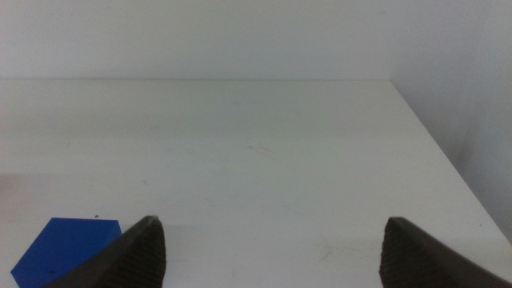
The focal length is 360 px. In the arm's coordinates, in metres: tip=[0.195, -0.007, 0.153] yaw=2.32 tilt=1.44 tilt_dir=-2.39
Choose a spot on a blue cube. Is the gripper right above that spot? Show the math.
Blue cube: at (68, 250)
Where the gripper would land: below the image
Gap right in the image ≈ -0.131 m
Gap up in the image ≈ 0.089 m
Image right, in the arm's axes = (cos(yaw), sin(yaw)) = (cos(2.32), sin(2.32)) = (-0.681, 0.732)
Image up, in the arm's axes = (-sin(yaw), cos(yaw)) = (-0.732, -0.681)
Move = gap right × image right + gap up × image up = -0.131 × (-0.681, 0.732) + 0.089 × (-0.732, -0.681) = (0.024, -0.157) m
Target = tip + move = (0.195, -0.007) + (0.024, -0.157) = (0.219, -0.164) m
Distance to move = √(0.024² + (-0.157)²) = 0.159 m
Lined up (within 0.02 m)? 0.159 ≥ 0.02, so no
